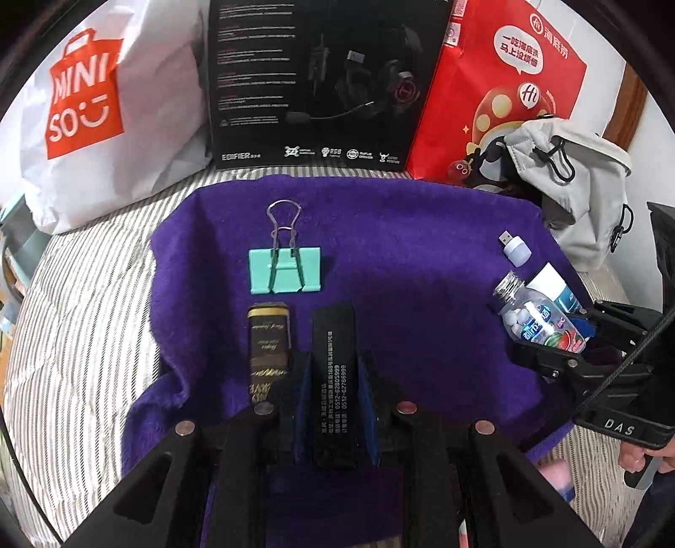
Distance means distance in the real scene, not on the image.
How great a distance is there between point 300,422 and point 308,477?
0.046 m

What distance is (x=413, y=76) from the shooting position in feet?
0.560

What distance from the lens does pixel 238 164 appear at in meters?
0.230

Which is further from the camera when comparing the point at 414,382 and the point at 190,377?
the point at 414,382

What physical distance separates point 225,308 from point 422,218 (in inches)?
6.49

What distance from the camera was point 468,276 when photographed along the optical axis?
18.3 centimetres

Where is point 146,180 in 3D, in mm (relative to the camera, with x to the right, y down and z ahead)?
(-168, -101, 172)

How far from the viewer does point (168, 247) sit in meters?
0.127

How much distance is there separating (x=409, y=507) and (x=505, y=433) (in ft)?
0.395

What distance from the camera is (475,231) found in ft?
0.702

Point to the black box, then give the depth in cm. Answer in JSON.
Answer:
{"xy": [333, 358], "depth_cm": 11.6}

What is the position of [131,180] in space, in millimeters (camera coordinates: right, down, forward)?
(-177, -98, 160)

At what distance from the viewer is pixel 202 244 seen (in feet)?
0.462

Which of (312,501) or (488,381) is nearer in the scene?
(312,501)

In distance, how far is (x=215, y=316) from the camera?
0.429 feet

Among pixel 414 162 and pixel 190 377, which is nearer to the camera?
pixel 190 377

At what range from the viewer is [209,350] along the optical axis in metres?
0.114

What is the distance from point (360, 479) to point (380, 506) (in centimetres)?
1.9
